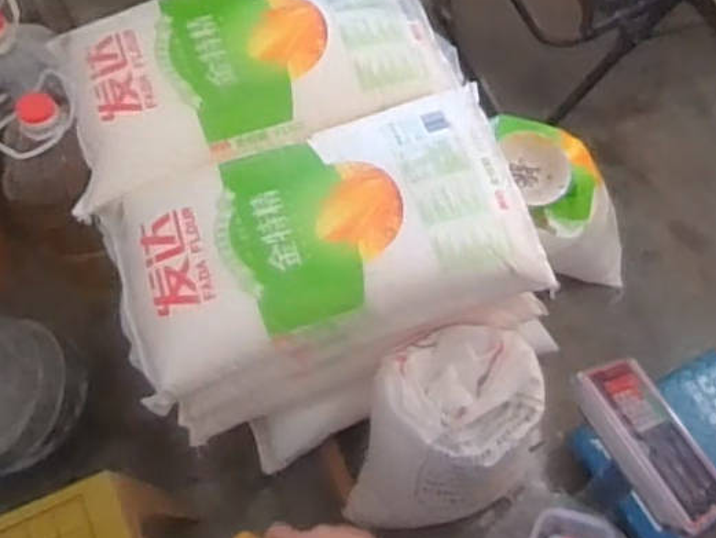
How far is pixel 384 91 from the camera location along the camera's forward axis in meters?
1.572

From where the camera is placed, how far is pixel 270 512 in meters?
1.740

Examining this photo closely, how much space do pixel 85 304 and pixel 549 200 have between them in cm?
111.7

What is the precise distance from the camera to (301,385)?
1607mm

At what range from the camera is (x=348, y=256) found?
53.93 inches

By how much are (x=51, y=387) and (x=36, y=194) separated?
399 mm

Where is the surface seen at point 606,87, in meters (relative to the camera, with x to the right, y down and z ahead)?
(0.722, -0.526, 2.242)

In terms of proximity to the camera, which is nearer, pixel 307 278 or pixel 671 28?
pixel 307 278

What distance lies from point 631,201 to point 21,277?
5.170 feet

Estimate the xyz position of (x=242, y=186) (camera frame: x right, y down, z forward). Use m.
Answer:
(-0.209, -0.150, 1.473)

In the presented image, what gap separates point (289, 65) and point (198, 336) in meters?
0.563

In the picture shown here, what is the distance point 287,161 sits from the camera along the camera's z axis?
1494mm

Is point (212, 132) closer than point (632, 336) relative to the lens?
Yes

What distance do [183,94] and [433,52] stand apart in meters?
0.512

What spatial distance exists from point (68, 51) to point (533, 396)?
116.7 centimetres

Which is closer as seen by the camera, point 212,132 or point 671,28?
point 212,132

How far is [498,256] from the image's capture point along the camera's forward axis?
1406mm

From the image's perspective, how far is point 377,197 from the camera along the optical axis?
142.7cm

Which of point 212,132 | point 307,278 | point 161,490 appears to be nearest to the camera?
point 307,278

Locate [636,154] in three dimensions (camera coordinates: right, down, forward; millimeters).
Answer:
(749, -307, 2065)

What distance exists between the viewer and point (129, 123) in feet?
5.088

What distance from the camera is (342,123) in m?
1.549

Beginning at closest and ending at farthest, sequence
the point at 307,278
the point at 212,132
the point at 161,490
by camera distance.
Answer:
the point at 307,278 < the point at 212,132 < the point at 161,490
